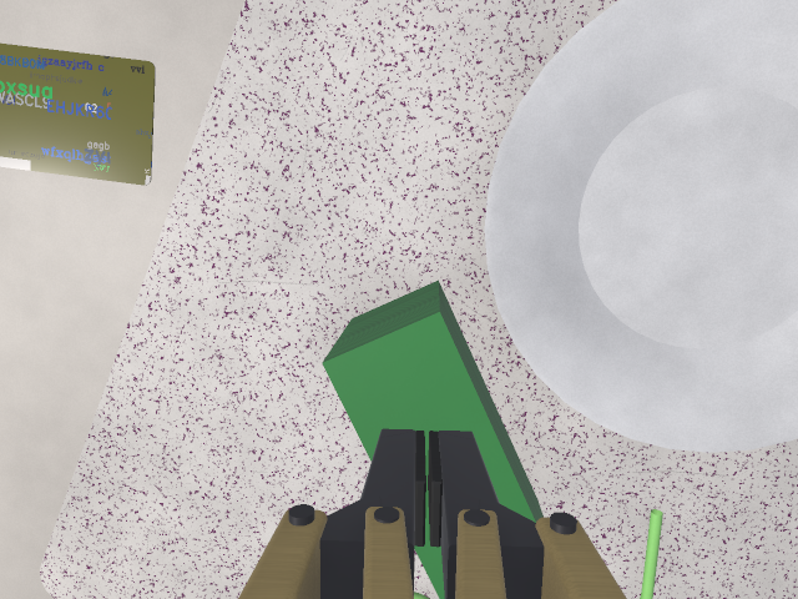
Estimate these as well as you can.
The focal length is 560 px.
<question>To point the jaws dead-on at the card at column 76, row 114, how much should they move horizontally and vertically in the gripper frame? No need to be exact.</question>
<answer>left by 16 cm, then up by 10 cm</answer>
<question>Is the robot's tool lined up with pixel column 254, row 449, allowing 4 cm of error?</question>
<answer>no</answer>
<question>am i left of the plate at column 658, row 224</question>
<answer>yes</answer>
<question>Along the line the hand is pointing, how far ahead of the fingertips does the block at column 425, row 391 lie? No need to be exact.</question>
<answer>5 cm</answer>
